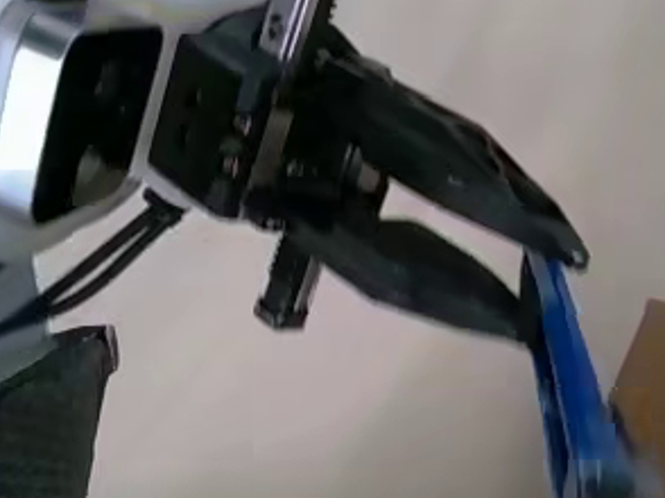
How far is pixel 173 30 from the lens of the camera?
19.3cm

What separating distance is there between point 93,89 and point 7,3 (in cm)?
2.1

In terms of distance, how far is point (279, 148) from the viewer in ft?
0.692

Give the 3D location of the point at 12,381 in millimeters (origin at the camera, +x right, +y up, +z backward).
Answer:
(-29, -12, -81)

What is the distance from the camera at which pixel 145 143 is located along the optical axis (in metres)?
0.204

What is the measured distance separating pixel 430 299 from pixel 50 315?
7.36 inches

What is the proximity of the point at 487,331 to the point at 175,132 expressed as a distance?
0.271ft

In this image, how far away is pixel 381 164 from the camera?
209mm

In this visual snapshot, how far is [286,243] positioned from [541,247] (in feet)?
0.255

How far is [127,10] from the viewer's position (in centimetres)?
18.0

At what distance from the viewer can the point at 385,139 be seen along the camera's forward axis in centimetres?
20.3

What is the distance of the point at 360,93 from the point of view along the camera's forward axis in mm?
206

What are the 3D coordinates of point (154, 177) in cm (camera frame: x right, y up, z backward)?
(-4.1, 1.6, -21.1)

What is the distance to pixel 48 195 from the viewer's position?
0.574 feet

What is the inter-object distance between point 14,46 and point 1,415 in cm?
10.5

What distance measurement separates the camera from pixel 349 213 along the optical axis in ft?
0.698

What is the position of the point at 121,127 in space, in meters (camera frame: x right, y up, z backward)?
(-0.044, 0.025, -0.190)
